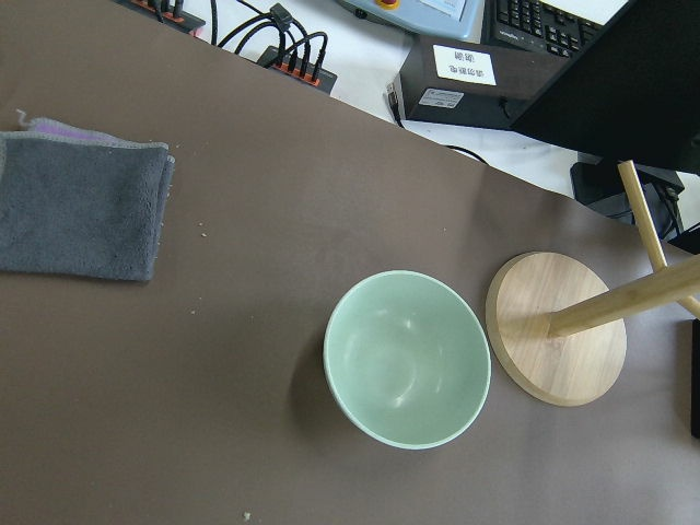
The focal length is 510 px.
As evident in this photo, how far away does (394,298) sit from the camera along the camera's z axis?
41.4 cm

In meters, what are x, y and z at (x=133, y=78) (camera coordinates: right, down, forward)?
(-0.198, -0.167, 0.461)

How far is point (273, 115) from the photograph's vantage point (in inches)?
19.22

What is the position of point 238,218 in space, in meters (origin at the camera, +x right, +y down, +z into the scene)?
(-0.098, -0.037, 0.441)

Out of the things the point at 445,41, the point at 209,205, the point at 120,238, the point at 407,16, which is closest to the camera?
the point at 120,238

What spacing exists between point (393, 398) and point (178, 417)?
16.6cm

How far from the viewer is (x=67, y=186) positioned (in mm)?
401

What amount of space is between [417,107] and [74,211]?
41.7 centimetres

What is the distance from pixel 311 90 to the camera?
1.675 ft

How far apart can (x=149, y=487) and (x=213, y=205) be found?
8.87 inches

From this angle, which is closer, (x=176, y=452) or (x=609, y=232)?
(x=176, y=452)

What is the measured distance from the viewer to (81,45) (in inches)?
18.06

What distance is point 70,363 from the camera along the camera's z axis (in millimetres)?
367

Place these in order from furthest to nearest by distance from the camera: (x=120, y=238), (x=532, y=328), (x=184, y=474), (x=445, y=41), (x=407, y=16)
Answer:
(x=407, y=16)
(x=445, y=41)
(x=532, y=328)
(x=120, y=238)
(x=184, y=474)

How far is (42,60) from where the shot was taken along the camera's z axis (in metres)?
0.443

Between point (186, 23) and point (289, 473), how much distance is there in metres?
0.505

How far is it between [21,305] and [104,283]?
5.8cm

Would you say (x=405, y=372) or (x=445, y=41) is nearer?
(x=405, y=372)

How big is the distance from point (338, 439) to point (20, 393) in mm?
231

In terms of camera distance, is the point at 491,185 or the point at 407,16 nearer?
the point at 491,185

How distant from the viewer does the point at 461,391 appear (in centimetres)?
39.9

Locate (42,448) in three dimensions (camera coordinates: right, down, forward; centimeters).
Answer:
(-21.1, 12.9, 34.4)

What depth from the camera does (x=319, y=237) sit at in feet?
1.496
